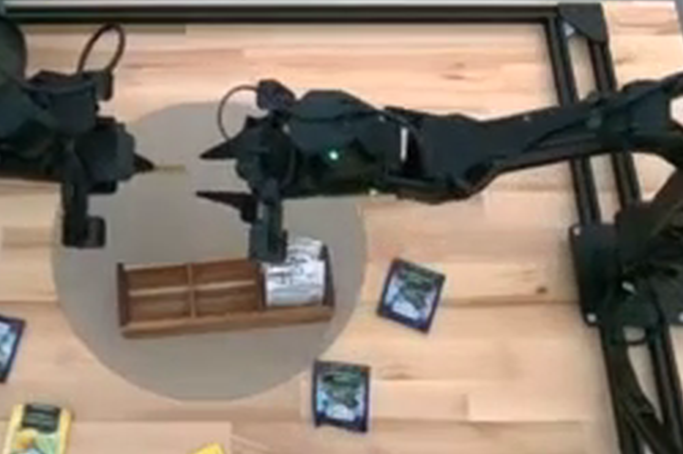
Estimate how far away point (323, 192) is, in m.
0.851
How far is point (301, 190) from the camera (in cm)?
85.6
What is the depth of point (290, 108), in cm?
90.5
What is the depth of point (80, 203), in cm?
89.0
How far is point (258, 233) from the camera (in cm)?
84.8
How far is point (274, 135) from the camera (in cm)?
82.5
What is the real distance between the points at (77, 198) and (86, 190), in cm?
1.3
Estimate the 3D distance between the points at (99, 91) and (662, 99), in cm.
51.3
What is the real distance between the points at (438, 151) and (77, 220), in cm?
35.9
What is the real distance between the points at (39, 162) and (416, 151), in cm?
35.5
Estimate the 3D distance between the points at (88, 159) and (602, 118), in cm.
45.7
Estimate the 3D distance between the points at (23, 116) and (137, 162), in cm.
20.0
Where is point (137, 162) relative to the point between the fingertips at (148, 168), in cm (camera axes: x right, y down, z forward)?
-1.0, -0.7, -2.3
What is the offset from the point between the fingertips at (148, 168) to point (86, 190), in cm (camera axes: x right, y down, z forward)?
-5.9, 2.1, -6.5
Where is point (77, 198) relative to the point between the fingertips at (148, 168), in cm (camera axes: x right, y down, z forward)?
-6.6, 2.9, -7.2
